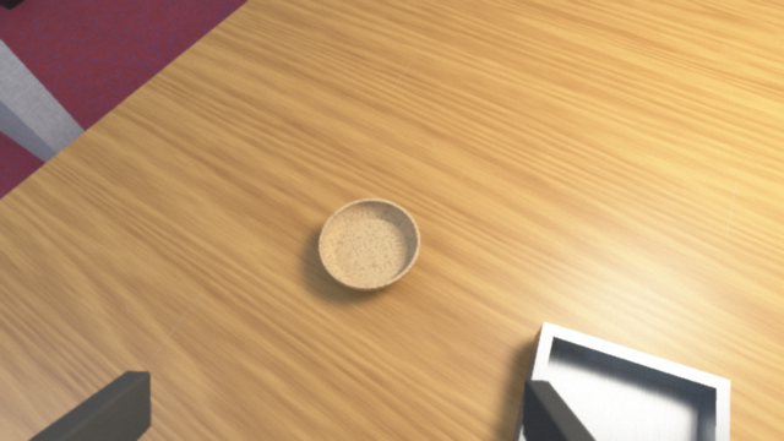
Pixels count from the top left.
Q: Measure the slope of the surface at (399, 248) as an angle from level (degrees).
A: 0
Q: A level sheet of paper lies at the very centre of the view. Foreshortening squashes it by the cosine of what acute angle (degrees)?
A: 31
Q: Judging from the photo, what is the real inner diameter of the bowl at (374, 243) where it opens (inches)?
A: 3.4
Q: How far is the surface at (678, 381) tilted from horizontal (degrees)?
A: 87
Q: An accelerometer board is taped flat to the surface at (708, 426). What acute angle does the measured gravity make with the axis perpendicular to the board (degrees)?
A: 90
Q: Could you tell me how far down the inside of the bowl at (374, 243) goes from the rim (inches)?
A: 0.7
